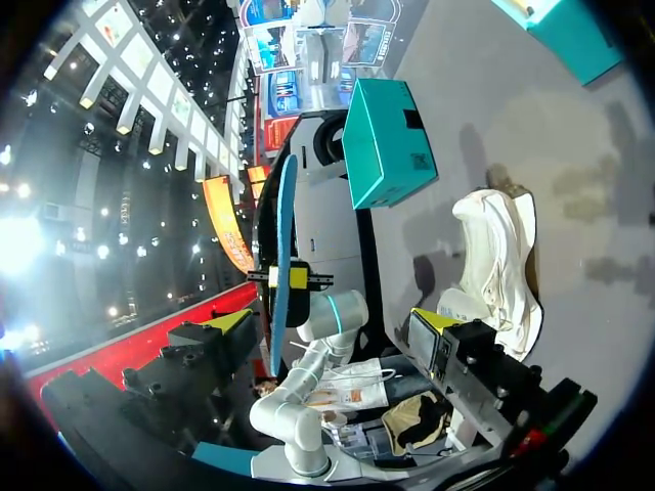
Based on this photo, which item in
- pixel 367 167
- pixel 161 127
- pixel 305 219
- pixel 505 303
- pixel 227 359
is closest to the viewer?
pixel 227 359

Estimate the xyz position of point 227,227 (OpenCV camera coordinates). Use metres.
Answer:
(-3.453, -0.271, 6.595)

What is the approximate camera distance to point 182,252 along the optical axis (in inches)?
214.79

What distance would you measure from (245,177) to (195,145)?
2.174 metres

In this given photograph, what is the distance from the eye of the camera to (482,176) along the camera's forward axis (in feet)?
1.007

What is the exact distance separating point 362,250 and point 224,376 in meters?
2.777

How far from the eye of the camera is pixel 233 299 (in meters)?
6.783

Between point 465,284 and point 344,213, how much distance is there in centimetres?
258.0

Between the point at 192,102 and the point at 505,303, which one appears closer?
the point at 505,303

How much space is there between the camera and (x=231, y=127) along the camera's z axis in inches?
268.32

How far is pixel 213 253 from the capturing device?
22.025ft

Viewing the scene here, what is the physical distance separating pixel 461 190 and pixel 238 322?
44.0 cm

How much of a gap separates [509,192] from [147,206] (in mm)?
6614

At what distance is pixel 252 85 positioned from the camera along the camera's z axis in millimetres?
6745

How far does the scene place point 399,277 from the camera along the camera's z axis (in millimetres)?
797

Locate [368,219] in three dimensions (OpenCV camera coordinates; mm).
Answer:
(485, -218, 2857)

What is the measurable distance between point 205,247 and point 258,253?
501.1cm

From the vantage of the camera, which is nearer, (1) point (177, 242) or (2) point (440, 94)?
(2) point (440, 94)

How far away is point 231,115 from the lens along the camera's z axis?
6.730 metres

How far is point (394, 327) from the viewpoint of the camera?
35.71 inches

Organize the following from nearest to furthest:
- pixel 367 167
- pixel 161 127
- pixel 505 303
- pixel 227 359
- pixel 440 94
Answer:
pixel 227 359 < pixel 505 303 < pixel 440 94 < pixel 367 167 < pixel 161 127

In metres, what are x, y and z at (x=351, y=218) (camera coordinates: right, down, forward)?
(0.249, -0.227, 2.816)

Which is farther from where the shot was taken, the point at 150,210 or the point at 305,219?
the point at 150,210
